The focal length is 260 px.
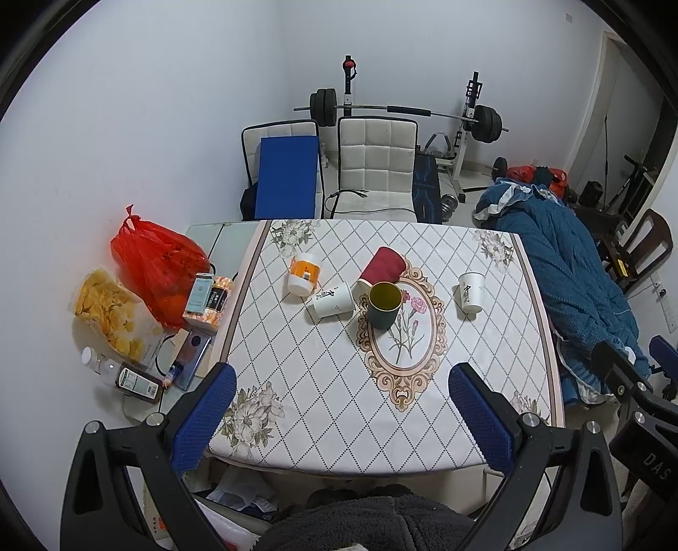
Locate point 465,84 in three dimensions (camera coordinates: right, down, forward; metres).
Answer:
(1.066, -1.743, 1.527)

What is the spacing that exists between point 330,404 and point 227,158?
1.131m

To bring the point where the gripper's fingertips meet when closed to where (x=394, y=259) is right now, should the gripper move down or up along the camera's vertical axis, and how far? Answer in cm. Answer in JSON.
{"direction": "up", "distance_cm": 10.2}

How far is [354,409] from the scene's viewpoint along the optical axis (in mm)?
501

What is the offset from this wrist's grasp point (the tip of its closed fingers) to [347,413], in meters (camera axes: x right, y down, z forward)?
(0.014, 0.227, 0.366)

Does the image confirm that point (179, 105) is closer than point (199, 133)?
Yes

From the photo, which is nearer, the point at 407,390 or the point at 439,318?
the point at 407,390

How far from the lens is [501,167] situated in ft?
6.686

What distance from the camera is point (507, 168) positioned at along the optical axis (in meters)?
2.037

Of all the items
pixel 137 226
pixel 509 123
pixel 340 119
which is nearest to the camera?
pixel 137 226

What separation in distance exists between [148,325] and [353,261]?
0.585m

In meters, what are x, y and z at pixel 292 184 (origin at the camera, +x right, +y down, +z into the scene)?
(-0.232, -0.497, 1.172)

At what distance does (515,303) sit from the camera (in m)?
0.619

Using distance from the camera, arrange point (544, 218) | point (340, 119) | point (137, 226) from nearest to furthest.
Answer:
point (137, 226)
point (340, 119)
point (544, 218)

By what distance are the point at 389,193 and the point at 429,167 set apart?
2.937 feet

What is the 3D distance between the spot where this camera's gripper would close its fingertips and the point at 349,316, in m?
0.493

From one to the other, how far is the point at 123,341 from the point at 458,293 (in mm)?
863

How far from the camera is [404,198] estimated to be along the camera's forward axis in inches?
52.69

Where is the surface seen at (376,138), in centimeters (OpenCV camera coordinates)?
(17.8, -75.3, 115.4)

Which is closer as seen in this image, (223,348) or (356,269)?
(223,348)

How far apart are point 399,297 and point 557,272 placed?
4.023ft

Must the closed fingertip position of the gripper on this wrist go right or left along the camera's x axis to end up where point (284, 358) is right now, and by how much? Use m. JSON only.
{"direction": "left", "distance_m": 0.129}

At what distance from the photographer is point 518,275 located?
67.0 cm

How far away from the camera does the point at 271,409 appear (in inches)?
19.80

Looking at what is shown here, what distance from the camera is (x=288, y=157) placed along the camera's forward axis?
1.140m

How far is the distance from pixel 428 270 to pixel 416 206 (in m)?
1.194

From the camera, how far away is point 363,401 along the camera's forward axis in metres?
0.510
